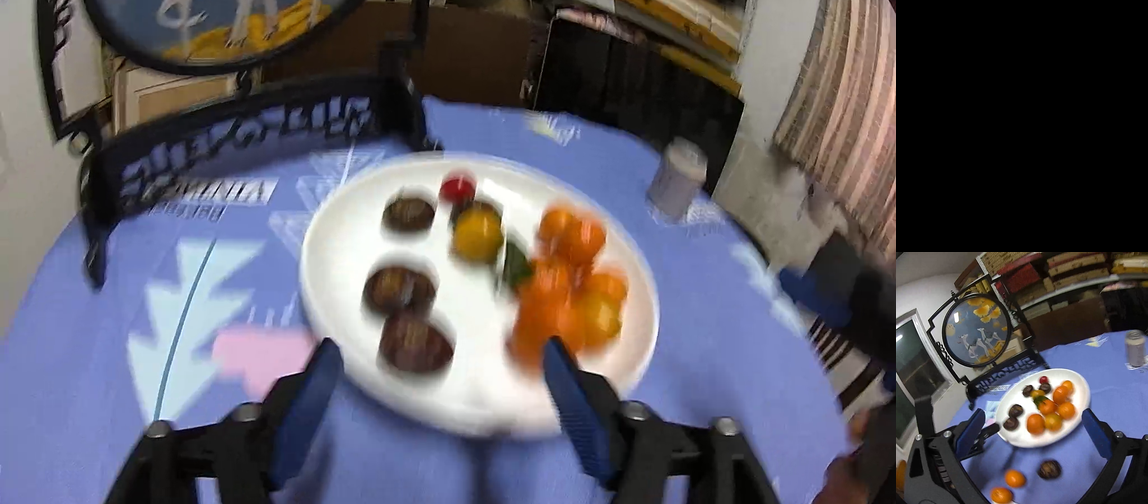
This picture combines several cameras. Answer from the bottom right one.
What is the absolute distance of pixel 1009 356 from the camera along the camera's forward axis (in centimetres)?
136.4

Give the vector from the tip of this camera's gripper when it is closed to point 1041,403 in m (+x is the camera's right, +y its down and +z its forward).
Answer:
(0.030, 0.025, 0.138)

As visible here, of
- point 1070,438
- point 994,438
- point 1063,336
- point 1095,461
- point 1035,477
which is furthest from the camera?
point 1063,336

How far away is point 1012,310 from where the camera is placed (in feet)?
1.31

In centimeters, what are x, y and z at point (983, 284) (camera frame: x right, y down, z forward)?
(-50.8, -113.5, 106.8)

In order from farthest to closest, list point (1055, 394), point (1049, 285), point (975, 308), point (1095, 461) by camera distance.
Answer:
point (1049, 285), point (975, 308), point (1055, 394), point (1095, 461)

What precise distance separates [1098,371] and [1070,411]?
0.573 feet

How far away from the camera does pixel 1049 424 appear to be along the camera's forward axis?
21.1 centimetres

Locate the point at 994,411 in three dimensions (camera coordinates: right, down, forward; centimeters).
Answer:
(-10.0, 11.9, 40.1)

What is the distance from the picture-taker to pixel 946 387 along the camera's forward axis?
1.27 meters

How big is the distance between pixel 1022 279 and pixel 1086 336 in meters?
0.78

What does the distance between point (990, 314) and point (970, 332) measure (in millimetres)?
107

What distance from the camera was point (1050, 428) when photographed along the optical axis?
0.695 feet

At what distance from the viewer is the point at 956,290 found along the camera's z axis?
128.1cm

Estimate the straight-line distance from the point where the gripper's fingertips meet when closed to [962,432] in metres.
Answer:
0.08

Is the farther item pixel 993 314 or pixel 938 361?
pixel 938 361

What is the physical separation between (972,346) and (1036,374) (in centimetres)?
28.5

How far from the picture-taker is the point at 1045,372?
379 millimetres

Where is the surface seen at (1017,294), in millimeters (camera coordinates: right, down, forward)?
(-69, -805, 945)

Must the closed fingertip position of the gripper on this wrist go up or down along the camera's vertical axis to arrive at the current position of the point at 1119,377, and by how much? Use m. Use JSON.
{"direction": "up", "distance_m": 0.034}

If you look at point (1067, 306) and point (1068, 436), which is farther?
point (1067, 306)

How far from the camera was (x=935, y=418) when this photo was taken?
3.244ft

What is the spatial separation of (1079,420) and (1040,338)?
3.580 ft

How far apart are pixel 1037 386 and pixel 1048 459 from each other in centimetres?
23.2

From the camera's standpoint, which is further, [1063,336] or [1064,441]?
[1063,336]

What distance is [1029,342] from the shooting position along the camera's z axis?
1.506 feet

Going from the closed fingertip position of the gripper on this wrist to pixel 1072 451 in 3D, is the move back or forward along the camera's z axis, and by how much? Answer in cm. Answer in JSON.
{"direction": "forward", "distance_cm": 4.4}
